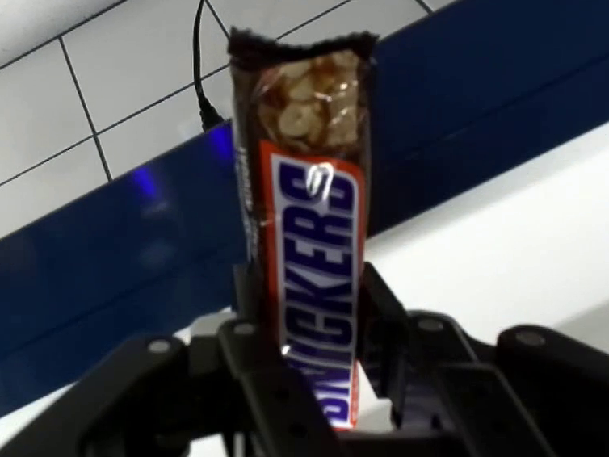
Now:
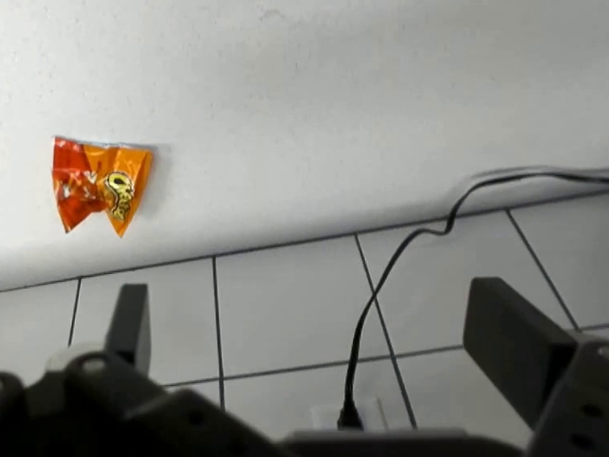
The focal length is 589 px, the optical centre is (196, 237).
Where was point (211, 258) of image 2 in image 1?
[57, 39]
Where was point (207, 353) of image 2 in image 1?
[78, 120]
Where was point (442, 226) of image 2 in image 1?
out of view
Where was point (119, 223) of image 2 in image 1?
out of view
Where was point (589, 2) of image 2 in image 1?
out of view
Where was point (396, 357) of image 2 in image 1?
hidden
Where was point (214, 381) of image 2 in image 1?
[89, 139]
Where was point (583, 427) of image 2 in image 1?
on the gripper
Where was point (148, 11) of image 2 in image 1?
out of view
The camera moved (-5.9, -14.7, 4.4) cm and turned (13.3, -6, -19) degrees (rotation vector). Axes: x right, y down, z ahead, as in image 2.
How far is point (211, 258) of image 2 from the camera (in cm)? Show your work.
In image 1: (57, 39)
Lens distortion: small
Without the rotation = (57, 39) rotated by (-13.3, 6, 19) degrees = (171, 160)
Disparity in y = 160 − 258 = -98 px
Pixels from centre = 160 − 237 = -77 px
Depth = (focal length × move down − pixels from centre × move ahead) ÷ disparity = (589 × (-14.7) − (-77) × 4.4) ÷ (-98) = (-8658.3 − (-338.8)) ÷ (-98) = -8319.5 ÷ (-98) = 84.9 cm
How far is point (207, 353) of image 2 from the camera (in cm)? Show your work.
In image 1: (78, 120)
Lens distortion: small
Without the rotation = (78, 120) rotated by (-13.3, 6, 19) degrees = (163, 236)
Disparity in y = 236 − 353 = -117 px
Pixels from centre = 236 − 237 = -1 px
Depth = (focal length × move down − pixels from centre × move ahead) ÷ disparity = (589 × (-14.7) − (-1) × 4.4) ÷ (-117) = (-8658.3 − (-4.4)) ÷ (-117) = -8653.9 ÷ (-117) = 74.0 cm
